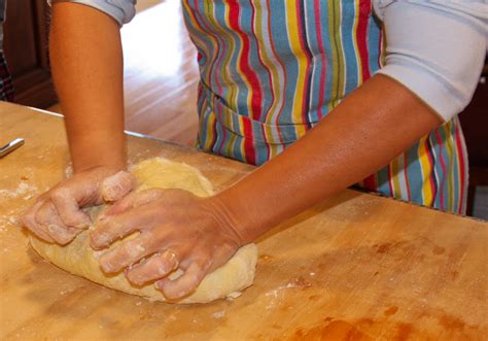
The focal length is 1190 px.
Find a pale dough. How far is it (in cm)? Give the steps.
Location: (158, 178)
Endpoints: (30, 240), (256, 248)
Size in the image = √((256 − 30)² + (248 − 240)²) = 226 px
True size ≈ 28.0 cm
Depth = focal length × true size ÷ size in the image = 1190 × 28.0 ÷ 226 = 147.4 cm
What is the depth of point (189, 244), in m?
1.38
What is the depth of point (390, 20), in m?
1.37
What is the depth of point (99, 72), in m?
1.60
